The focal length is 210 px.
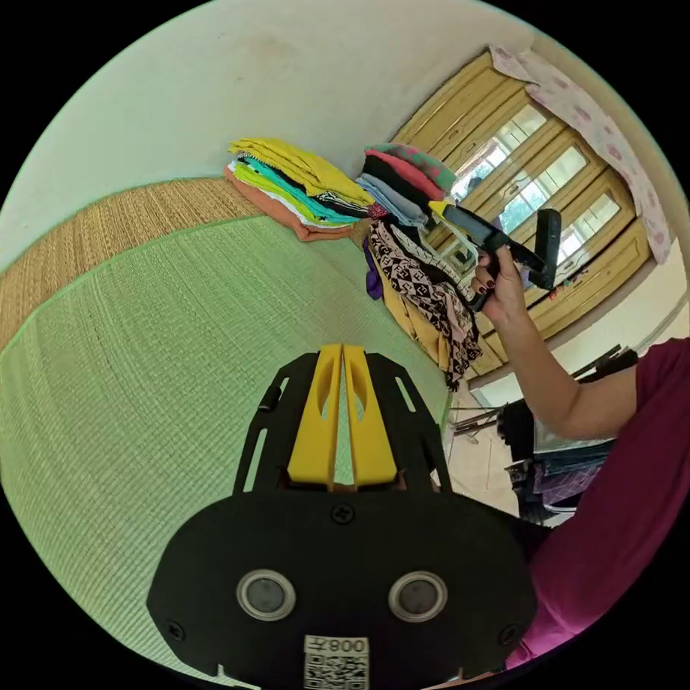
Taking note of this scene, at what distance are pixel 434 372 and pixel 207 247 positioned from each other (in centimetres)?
72.7

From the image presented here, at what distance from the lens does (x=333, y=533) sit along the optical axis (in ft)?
0.132

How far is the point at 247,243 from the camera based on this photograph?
1.631ft

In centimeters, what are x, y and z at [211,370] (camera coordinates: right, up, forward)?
(-22.2, -4.0, 30.6)

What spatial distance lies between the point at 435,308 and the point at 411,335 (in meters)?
0.134

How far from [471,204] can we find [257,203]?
59.24 inches

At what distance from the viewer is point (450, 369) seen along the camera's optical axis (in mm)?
635

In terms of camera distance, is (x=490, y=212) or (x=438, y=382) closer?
(x=438, y=382)

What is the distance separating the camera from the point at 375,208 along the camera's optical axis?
2.596 ft

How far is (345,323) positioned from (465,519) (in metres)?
0.505

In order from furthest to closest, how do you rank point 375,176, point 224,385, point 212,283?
point 375,176 → point 212,283 → point 224,385

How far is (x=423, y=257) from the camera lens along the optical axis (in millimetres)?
751

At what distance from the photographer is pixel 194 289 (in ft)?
1.172

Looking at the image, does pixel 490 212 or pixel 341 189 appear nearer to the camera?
pixel 341 189

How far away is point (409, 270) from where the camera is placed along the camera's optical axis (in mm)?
644

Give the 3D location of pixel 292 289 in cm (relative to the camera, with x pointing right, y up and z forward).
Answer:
(-12.8, 13.7, 49.8)

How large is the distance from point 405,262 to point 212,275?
569 millimetres

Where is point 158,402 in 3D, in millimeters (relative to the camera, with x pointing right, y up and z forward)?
(-281, -84, 234)

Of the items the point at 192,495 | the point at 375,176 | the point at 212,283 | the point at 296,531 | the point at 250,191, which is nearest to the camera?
the point at 296,531

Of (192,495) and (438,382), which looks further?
(438,382)

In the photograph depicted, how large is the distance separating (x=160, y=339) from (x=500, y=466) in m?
2.843

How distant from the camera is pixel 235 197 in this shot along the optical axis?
0.575 m

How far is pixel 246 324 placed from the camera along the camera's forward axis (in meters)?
0.385
